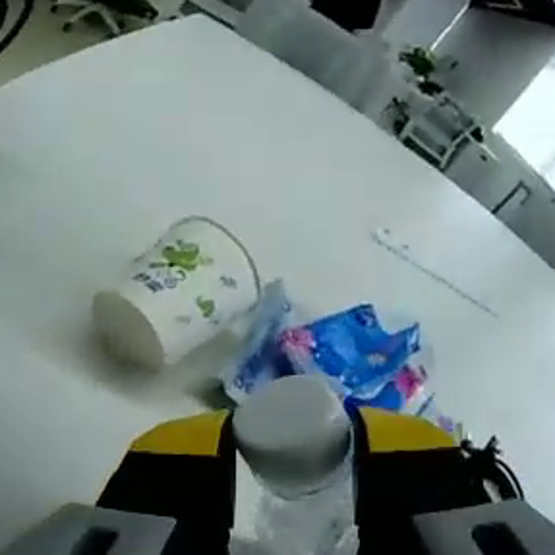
A person stands across from the camera looking straight at it. To that person, is the paper cup at (171,292) on the right or left side of the blue packet at (345,354)? right
If this photo were rotated 180 degrees, would the paper cup at (171,292) end up right of centre? yes
